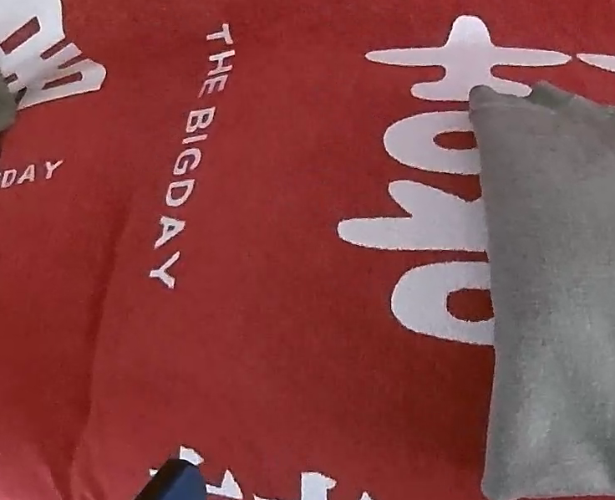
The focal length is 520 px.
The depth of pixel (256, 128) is 48 centimeters.
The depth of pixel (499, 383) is 27 centimeters.
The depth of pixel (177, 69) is 56 centimeters.
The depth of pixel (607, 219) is 28 centimeters.
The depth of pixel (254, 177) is 45 centimeters.
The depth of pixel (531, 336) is 27 centimeters.
